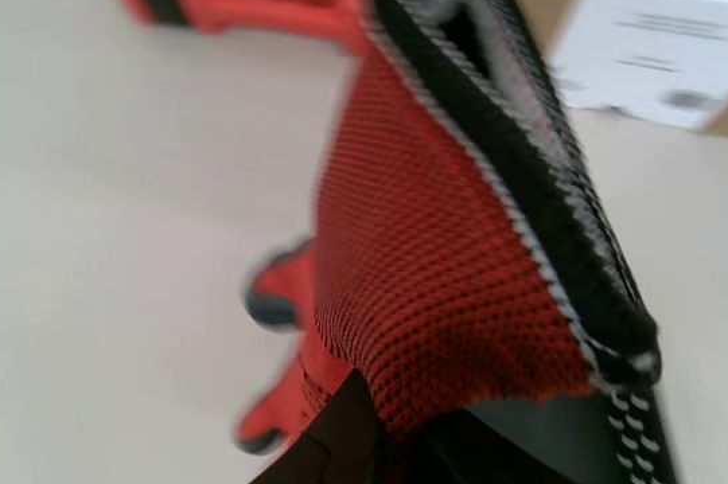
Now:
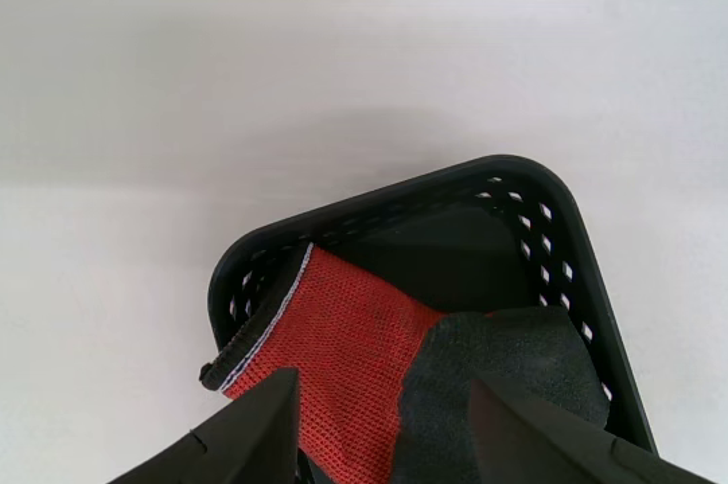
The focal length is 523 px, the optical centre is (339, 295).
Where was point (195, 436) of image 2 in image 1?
on the gripper
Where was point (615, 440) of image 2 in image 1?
on the gripper
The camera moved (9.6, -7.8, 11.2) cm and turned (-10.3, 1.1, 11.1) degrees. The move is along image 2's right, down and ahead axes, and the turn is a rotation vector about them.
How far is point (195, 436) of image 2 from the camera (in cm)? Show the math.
Same point in image 1: it moves with the camera, so can't triangulate
Depth ≈ 7.2 cm
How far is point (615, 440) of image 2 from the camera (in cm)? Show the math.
Same point in image 1: it moves with the camera, so can't triangulate
Depth ≈ 7.2 cm
